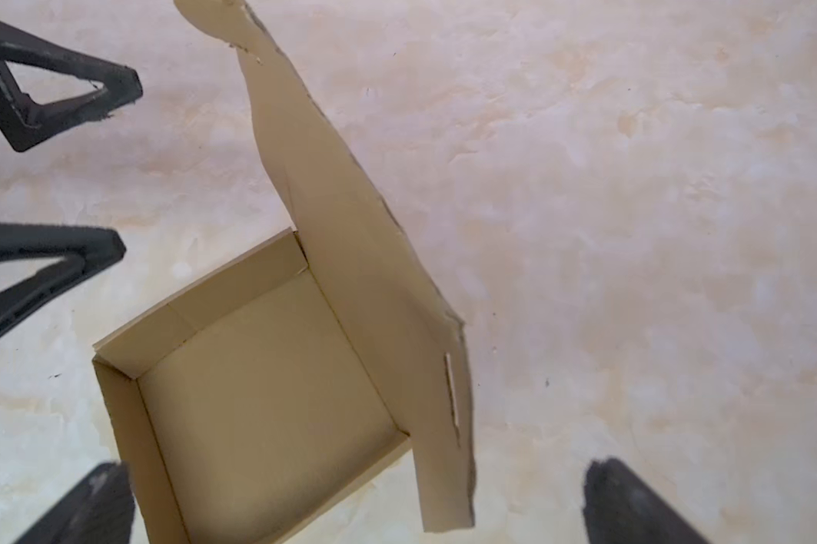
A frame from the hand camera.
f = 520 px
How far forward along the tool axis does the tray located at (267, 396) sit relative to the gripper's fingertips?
8.1 in
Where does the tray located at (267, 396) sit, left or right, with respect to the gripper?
left
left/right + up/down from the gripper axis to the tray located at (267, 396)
2.3 in left, then 7.7 in down
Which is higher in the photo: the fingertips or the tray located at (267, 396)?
the tray located at (267, 396)
